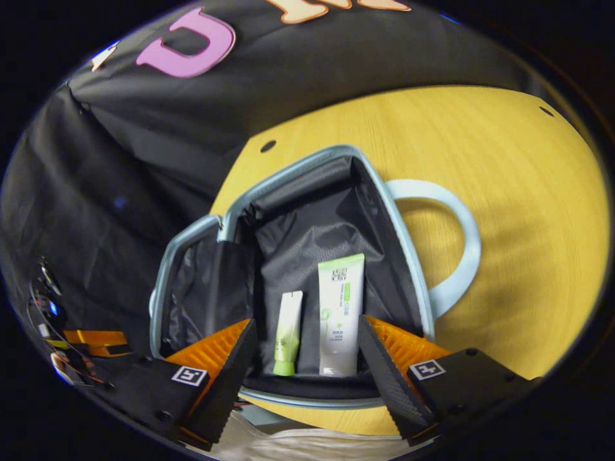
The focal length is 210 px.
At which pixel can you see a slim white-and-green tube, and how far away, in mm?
(287, 333), 217 mm

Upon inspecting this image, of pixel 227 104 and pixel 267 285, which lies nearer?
pixel 267 285

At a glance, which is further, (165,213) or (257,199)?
(165,213)

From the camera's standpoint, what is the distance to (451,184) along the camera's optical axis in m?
0.238

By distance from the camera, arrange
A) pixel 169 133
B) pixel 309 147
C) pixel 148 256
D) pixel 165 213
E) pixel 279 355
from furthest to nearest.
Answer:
pixel 165 213
pixel 148 256
pixel 169 133
pixel 309 147
pixel 279 355

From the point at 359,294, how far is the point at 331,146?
0.217 metres

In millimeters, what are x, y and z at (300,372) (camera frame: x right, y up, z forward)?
(-8, -194, 193)

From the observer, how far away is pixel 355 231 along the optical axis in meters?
0.240

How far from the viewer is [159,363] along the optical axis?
58mm

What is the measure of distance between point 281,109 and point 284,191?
385mm

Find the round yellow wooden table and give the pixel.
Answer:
(502,160)

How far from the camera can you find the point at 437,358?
0.064m

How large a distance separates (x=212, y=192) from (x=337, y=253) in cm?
79.9

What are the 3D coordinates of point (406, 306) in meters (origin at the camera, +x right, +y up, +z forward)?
(0.085, -0.072, 0.151)

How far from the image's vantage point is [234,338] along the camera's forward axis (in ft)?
0.366

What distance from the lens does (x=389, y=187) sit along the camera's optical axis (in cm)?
21.9

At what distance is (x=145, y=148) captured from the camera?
55.6 centimetres

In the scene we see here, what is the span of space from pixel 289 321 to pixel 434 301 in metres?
0.165

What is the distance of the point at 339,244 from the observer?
247 mm
